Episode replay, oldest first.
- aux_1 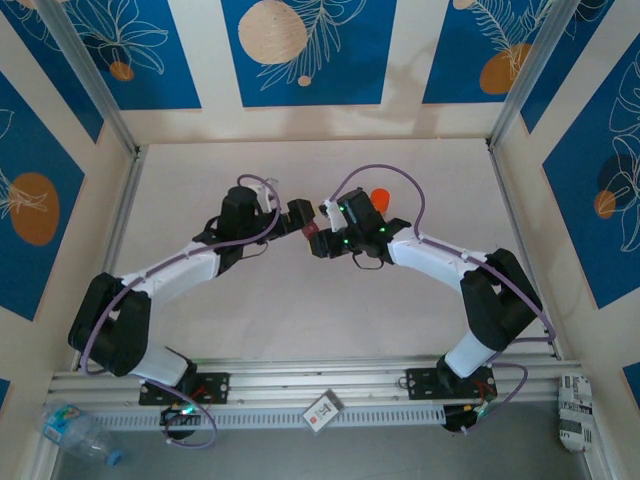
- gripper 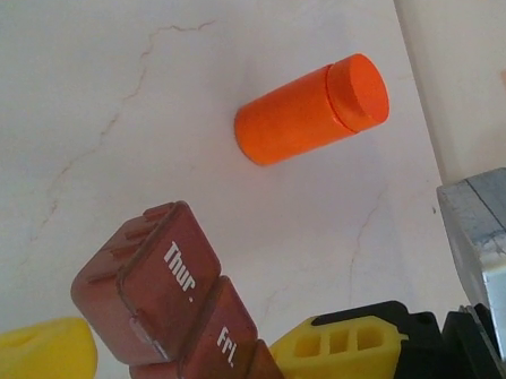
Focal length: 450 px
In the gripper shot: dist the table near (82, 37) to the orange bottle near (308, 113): 0.146m
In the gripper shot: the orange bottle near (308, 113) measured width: 0.050m
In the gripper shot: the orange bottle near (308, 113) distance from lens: 0.304m
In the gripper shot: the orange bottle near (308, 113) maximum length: 0.118m
